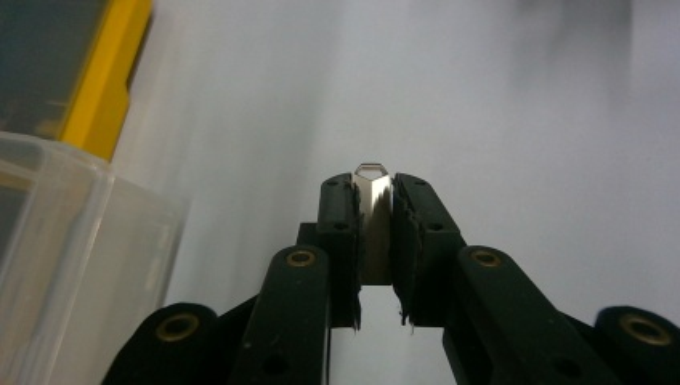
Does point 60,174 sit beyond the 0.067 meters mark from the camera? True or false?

true

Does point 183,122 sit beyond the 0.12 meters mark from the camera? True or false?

true

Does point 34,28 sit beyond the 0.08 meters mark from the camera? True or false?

true

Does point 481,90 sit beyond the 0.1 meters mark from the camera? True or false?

true

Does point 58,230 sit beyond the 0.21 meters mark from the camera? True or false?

false

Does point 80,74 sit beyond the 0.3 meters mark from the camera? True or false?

false

